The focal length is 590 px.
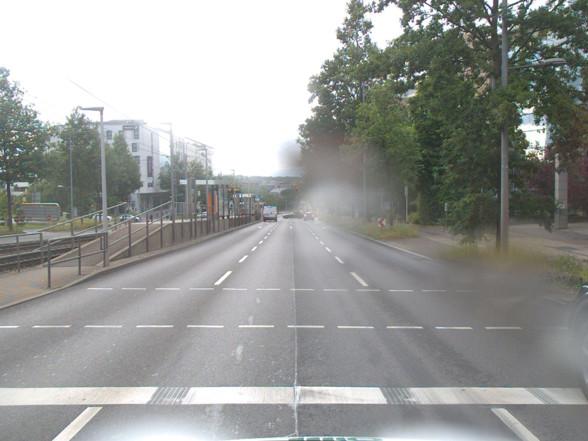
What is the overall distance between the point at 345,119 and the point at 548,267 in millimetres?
30814

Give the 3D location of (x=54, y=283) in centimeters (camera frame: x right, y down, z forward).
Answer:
(-516, 129, 1289)

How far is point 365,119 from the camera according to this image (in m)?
45.6

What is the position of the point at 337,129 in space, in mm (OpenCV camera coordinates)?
(3604, -7229, 49493)

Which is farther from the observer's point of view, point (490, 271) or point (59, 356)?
point (490, 271)

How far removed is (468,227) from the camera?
1879 cm

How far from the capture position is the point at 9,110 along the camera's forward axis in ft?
173

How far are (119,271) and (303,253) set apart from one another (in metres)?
8.75

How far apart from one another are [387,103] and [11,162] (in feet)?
108

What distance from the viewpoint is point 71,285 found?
12578mm

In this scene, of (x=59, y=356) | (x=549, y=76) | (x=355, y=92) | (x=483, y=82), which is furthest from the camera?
(x=355, y=92)

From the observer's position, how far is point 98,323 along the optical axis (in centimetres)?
850

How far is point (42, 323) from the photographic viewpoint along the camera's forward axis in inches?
336

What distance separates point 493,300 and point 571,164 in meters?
7.00

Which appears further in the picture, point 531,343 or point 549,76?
point 549,76

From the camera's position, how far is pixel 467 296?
1131 cm

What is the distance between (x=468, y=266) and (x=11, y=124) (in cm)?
4824

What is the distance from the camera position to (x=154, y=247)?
2276 centimetres

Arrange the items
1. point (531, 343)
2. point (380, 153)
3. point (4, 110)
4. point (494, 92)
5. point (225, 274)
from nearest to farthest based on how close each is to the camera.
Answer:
1. point (531, 343)
2. point (225, 274)
3. point (494, 92)
4. point (380, 153)
5. point (4, 110)

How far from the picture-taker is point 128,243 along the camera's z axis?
67.3ft

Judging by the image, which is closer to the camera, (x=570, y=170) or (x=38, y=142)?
(x=570, y=170)

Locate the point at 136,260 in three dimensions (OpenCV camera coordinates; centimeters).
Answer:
(-475, 114, 1800)

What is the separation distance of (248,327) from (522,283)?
24.6ft
